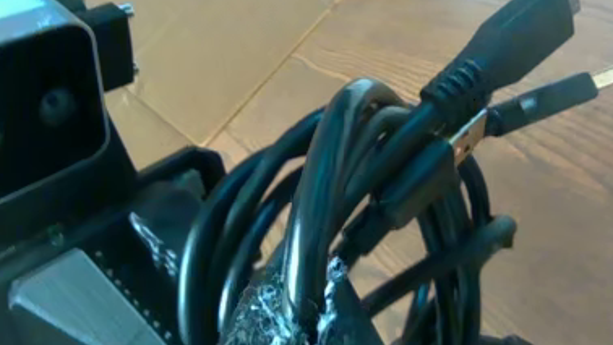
Need to know if the spot at pixel 185,153 is further from the camera than the spot at pixel 98,76. (yes/no)
=> yes
Estimate, in the real 3D scene, the distance from the spot at pixel 57,96 to the spot at pixel 5,119. [centimeters] Number only.
=> 1.3
Tell me the distance between the spot at pixel 98,76 and the spot at pixel 185,153. [centimeters] Number only.
=> 5.5
distance camera the spot at pixel 57,96
[centimeters] Number only.
=> 12.4
What's the depth to the spot at pixel 331,13, in centimeters? Number only.
=> 103.6
What distance separates the spot at pixel 26,185 from the camera, in centimeters? Number only.
=> 13.3
Please give distance of the spot at pixel 26,185 from the spot at pixel 331,13. [centimeters] Number only.
=> 96.6
What depth does the camera see the spot at pixel 5,119 at, in centimeters? Number only.
=> 11.9
